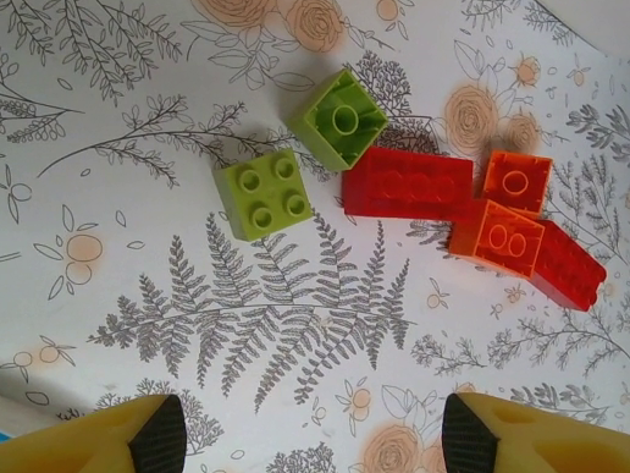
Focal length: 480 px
The physical width of the red lego at 399,185 comes out to 1.2 inches.
The picture puts the red lego at 399,185 at a depth of 8.8 inches.
